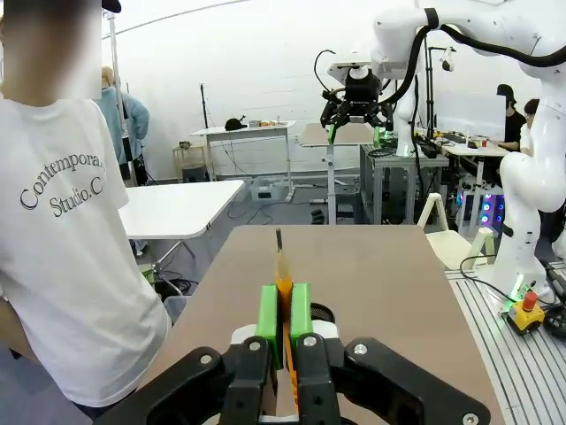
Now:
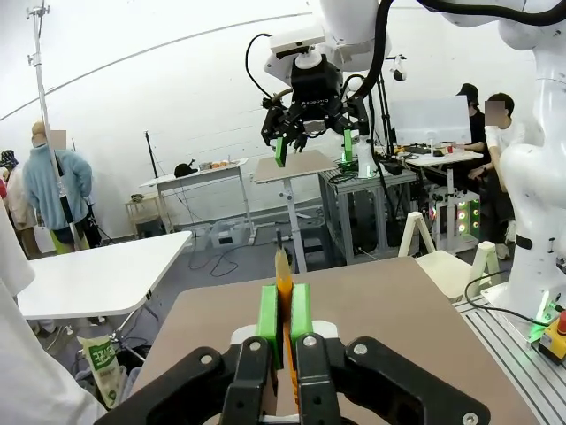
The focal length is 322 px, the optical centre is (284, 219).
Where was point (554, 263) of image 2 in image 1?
[532, 253]
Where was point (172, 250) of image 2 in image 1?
[225, 195]
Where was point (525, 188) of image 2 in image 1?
[515, 188]
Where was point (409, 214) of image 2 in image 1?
[430, 194]
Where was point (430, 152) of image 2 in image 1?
[465, 143]
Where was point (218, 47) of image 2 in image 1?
[279, 12]
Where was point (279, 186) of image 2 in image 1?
[322, 151]
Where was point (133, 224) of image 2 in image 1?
[179, 169]
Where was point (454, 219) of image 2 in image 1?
[478, 208]
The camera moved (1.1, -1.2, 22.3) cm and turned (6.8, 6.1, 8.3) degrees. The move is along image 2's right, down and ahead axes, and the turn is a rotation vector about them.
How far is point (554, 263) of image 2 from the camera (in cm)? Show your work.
Match in image 1: (532, 253)
Lens distortion: too large to triangulate
Depth by eye ≈ 52.1 cm
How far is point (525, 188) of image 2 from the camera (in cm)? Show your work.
Match in image 1: (515, 188)
Lens distortion: too large to triangulate
Depth by eye ≈ 53.6 cm
